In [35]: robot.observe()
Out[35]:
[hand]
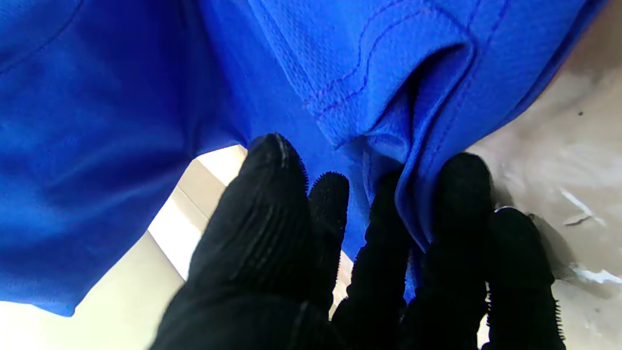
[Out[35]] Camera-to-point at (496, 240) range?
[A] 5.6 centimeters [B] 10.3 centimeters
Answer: B
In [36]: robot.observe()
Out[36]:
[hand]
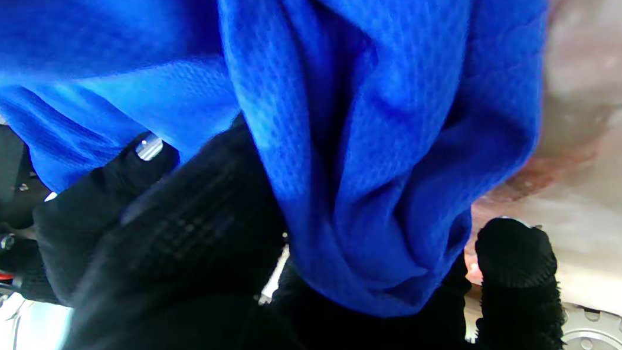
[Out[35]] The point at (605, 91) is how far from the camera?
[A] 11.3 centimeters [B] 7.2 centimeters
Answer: B
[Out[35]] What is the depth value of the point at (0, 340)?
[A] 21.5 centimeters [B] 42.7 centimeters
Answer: B
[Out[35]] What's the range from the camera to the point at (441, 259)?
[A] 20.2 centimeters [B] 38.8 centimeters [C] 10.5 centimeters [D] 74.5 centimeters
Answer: C
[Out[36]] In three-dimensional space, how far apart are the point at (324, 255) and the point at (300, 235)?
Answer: 0.7 centimeters
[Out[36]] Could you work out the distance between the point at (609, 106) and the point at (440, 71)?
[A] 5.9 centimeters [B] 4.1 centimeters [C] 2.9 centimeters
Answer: B
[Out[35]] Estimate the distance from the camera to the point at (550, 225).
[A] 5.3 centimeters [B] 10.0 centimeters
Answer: B
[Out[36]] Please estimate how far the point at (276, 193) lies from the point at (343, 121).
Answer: 2.0 centimeters
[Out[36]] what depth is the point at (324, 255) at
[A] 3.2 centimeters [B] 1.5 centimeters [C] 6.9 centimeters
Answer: C
